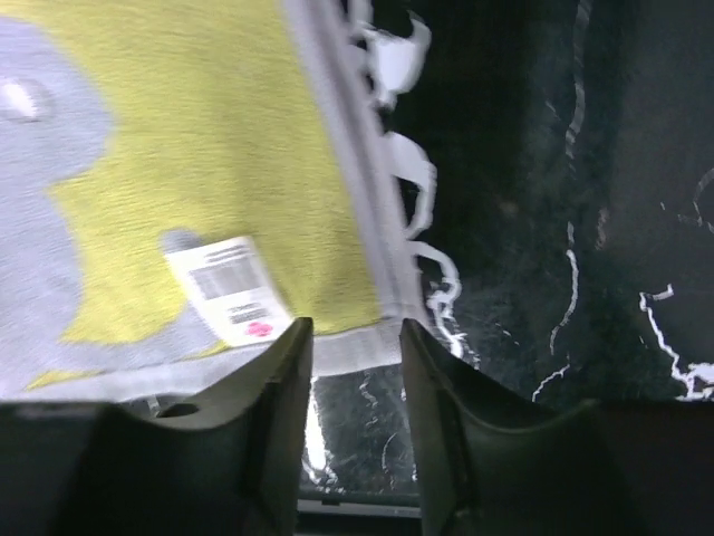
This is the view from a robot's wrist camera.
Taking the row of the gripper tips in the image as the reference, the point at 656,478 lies below it.
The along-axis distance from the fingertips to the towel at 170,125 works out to 40 millimeters.
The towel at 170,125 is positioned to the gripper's left.
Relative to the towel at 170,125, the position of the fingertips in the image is lower.
